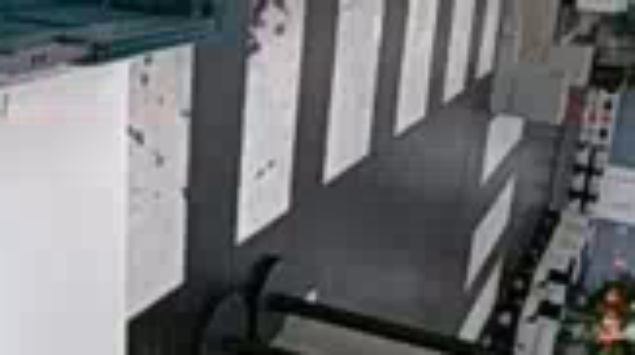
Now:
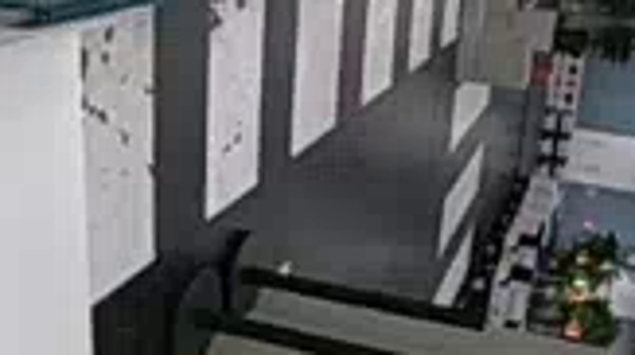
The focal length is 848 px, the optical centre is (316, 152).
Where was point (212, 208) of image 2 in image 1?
[242, 233]
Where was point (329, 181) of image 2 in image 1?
[359, 209]
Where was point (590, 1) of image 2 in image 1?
[627, 37]
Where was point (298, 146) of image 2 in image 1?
[330, 173]
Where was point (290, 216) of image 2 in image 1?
[318, 243]
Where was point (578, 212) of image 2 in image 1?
[609, 250]
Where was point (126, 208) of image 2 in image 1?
[158, 229]
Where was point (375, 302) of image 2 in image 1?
[403, 334]
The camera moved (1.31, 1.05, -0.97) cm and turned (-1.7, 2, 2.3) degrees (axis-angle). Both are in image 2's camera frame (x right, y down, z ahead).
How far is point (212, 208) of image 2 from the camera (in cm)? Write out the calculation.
Same point in image 1: (242, 233)
Lens distortion: small
Without the rotation = (242, 233) rotated by (1.7, -2, -2.3) degrees = (215, 211)
Shift in x = 215 - 212 = 3 px, too small to triangulate
Depth by eye ≈ 278.9 cm
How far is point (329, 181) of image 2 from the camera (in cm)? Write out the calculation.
Same point in image 1: (359, 209)
Lens distortion: small
Without the rotation = (359, 209) rotated by (1.7, -2, -2.3) degrees = (331, 183)
Shift in x = 331 - 329 = 2 px, too small to triangulate
Depth by eye ≈ 396.0 cm
